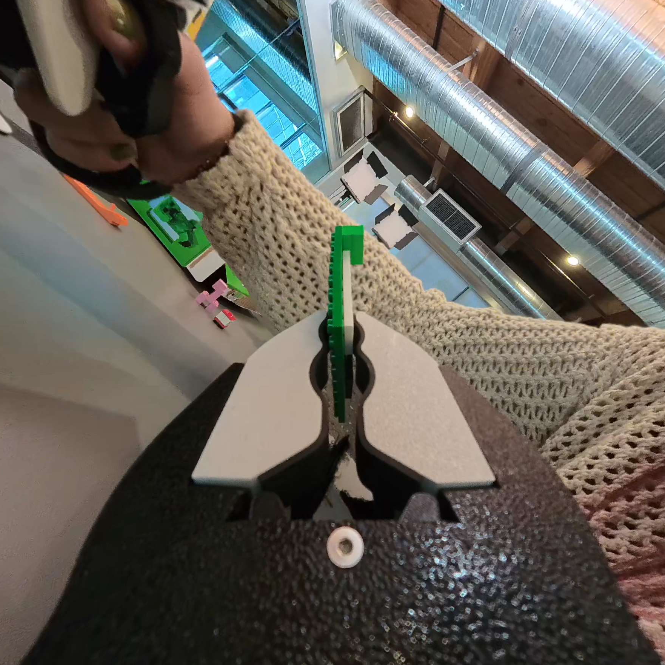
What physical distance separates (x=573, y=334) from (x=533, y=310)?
3.83 meters

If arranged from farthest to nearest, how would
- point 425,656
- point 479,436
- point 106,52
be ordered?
point 106,52, point 479,436, point 425,656

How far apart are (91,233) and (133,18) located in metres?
0.22

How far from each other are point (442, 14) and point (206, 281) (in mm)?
3768

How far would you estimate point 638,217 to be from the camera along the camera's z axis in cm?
259.8

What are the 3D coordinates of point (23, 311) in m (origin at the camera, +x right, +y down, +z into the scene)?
(-0.139, -0.009, 0.142)

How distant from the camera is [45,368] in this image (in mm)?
129

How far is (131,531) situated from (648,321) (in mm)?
3376

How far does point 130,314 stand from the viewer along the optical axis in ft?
0.73

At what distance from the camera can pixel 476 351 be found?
268mm

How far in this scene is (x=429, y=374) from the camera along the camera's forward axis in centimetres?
9.0

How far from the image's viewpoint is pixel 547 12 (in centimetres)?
161.8

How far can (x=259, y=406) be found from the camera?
0.08 meters

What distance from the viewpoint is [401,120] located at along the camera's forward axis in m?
3.64

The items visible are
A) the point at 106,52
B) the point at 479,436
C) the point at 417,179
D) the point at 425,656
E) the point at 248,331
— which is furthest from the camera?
the point at 417,179

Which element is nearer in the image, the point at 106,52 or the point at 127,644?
the point at 127,644

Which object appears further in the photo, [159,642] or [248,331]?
[248,331]

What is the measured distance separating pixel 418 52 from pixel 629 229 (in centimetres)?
209.0

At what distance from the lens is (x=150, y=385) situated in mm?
179

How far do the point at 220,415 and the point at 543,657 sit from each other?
2.82 inches

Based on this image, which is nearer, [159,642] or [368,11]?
[159,642]

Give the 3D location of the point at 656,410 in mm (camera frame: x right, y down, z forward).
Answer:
(229, 55, 207)

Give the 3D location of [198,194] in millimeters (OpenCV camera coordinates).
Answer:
(-86, -88, 199)
